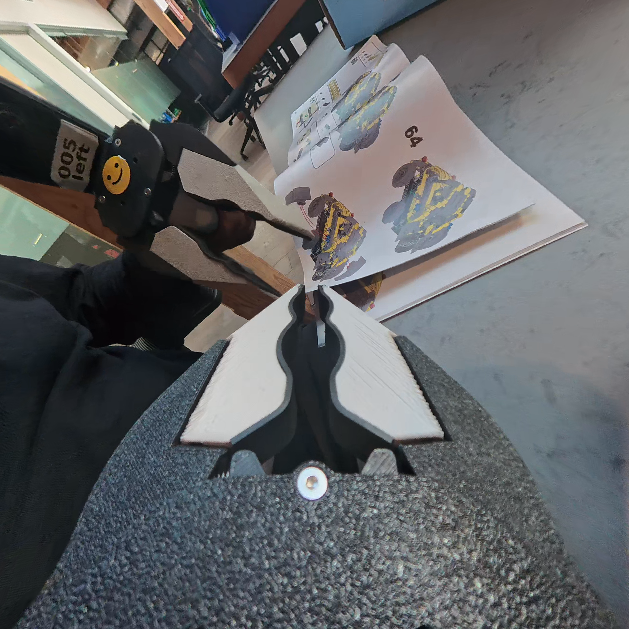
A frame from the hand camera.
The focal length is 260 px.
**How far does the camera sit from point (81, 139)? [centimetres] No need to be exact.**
17 centimetres

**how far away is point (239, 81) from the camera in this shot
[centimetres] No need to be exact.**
53 centimetres

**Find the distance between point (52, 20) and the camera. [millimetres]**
3798 millimetres

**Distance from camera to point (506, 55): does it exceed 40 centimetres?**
No

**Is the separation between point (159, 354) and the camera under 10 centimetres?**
No

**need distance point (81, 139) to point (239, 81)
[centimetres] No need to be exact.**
51 centimetres

